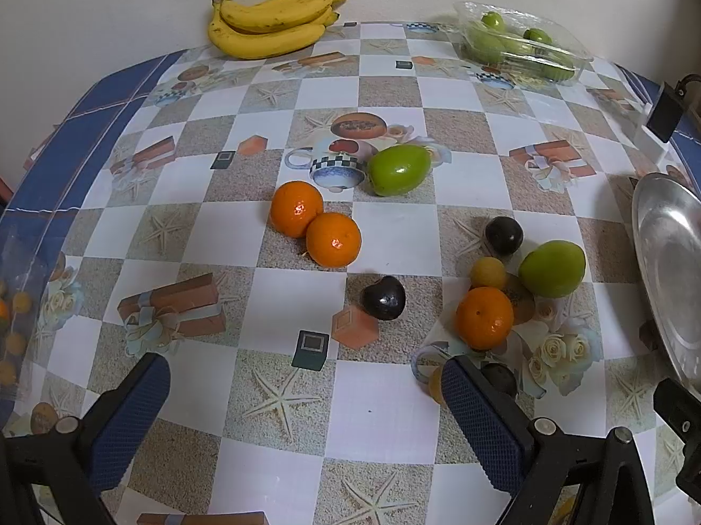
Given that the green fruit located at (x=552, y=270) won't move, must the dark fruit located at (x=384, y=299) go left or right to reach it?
right
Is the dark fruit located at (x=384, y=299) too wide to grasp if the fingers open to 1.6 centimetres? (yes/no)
yes
